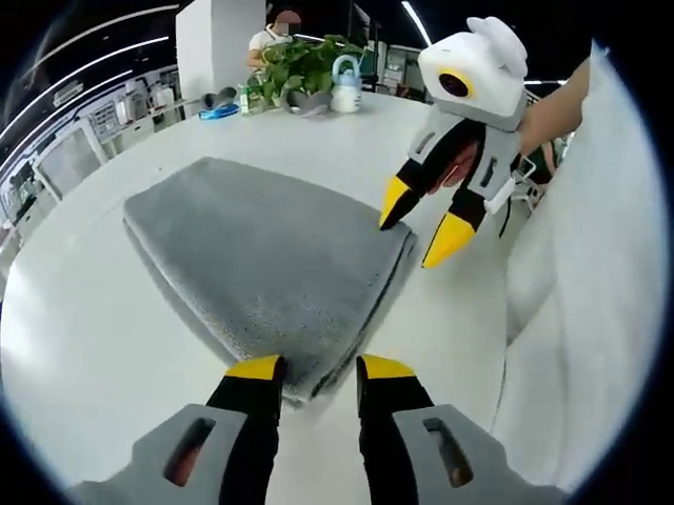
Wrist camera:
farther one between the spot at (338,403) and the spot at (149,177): The spot at (149,177)
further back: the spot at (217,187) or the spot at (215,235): The spot at (217,187)
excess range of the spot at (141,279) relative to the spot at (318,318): 2.2 centimetres
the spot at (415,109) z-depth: 89.5 centimetres
